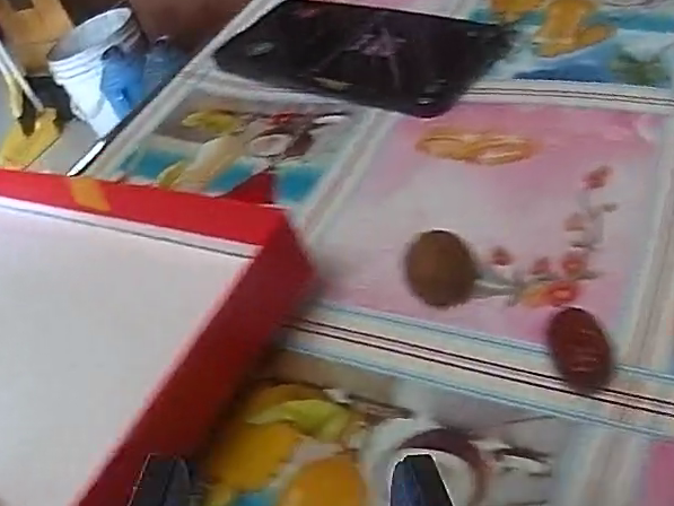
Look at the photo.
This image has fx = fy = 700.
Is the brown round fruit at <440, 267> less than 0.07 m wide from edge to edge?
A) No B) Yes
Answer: B)
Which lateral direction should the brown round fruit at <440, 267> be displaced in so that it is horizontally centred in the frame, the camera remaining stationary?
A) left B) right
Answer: A)
